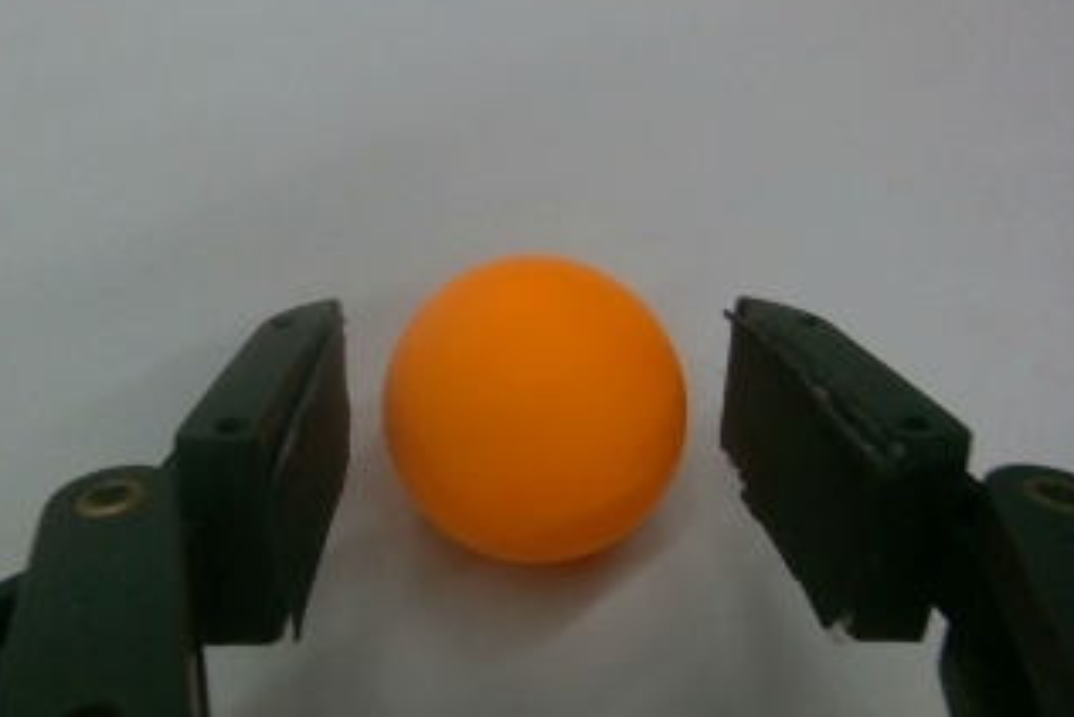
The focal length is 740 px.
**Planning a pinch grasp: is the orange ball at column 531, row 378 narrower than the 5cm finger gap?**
Yes

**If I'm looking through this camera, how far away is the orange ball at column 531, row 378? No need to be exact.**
8cm

